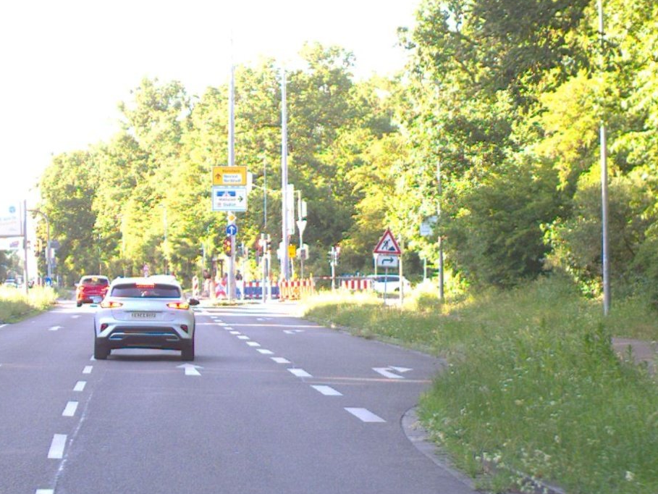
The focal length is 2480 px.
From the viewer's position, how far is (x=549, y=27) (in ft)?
122

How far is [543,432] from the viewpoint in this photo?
1918cm

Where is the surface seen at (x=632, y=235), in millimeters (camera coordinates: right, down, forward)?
(7492, -294, 61766)

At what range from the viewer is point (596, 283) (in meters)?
71.6

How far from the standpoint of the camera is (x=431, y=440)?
77.2ft

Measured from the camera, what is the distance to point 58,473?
18.6 metres

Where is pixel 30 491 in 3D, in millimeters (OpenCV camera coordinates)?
(-2074, 1683, 17124)

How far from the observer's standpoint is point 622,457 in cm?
1603

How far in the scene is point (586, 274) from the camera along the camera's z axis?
69952 mm

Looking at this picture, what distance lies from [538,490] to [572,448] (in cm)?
61

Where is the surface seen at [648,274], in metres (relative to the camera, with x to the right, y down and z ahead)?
(7.16, 0.60, 55.94)

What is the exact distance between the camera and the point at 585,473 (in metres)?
16.3

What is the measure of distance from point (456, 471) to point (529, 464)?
1.58 meters

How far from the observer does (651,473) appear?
1452cm
